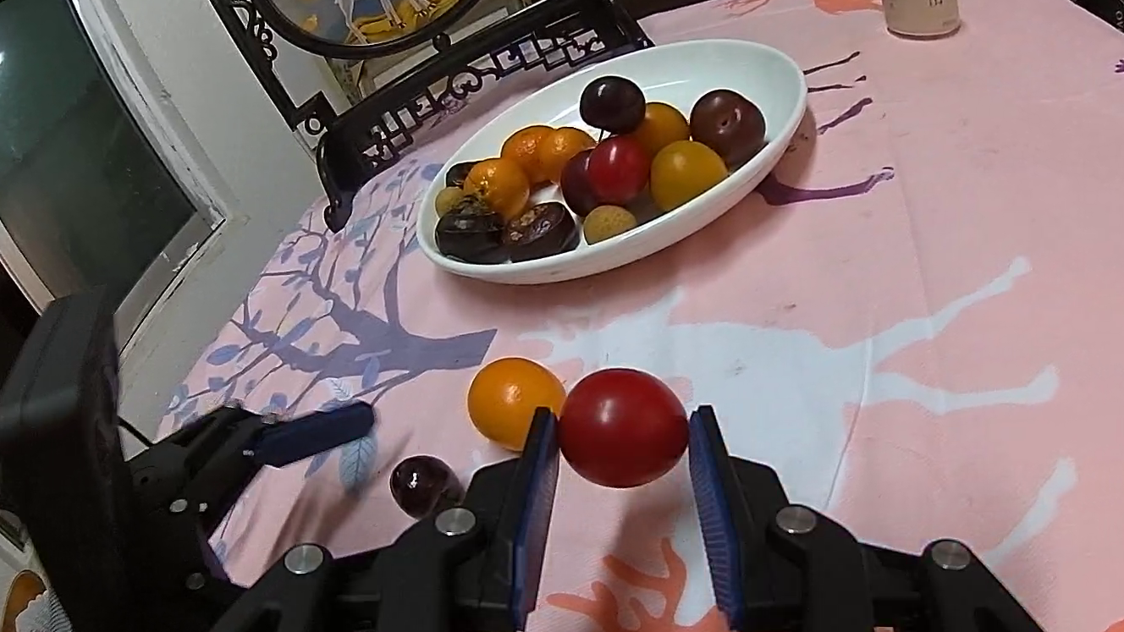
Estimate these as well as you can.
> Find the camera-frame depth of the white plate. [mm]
372
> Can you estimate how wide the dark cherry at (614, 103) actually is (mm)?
31
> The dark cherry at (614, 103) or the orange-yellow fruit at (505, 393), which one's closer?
orange-yellow fruit
